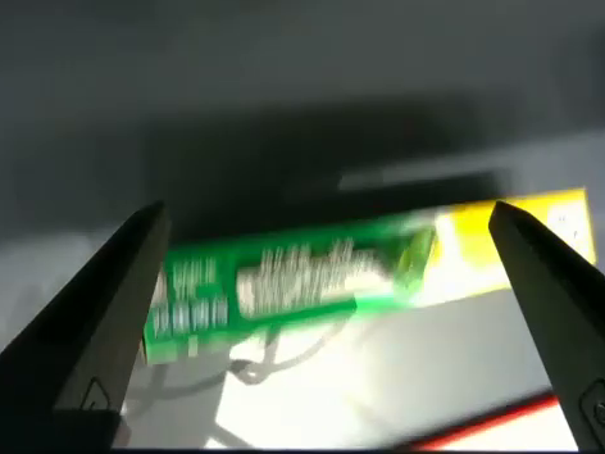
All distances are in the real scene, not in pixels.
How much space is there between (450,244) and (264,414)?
11.5cm

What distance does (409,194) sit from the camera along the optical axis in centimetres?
21.3

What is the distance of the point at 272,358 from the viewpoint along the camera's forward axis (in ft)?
0.638

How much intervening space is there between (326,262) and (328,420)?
95 millimetres

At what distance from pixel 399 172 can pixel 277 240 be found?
0.088 meters

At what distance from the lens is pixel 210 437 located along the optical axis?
18.8cm

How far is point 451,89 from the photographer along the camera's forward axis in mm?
216

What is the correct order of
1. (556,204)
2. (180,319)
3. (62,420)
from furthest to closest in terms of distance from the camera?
(556,204), (180,319), (62,420)

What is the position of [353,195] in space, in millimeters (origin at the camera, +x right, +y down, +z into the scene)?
(25, -15, 206)

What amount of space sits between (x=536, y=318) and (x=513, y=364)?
149 millimetres

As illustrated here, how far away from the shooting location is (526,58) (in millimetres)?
226

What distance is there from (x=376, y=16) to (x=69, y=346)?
0.653ft

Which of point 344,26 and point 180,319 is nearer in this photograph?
point 180,319

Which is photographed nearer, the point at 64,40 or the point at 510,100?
the point at 64,40

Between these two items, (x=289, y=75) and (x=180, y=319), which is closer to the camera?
(x=180, y=319)

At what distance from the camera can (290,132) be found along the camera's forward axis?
0.198m

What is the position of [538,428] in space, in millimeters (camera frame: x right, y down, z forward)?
(136, 116, 239)

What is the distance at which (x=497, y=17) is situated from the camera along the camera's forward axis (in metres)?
0.223

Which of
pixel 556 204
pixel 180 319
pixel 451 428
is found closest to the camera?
pixel 180 319

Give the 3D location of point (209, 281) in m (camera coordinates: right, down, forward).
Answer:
(-0.032, 0.019, 0.146)

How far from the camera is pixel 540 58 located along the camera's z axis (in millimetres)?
228

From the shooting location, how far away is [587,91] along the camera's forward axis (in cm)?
23.4

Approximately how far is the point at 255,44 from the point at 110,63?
6.4 cm
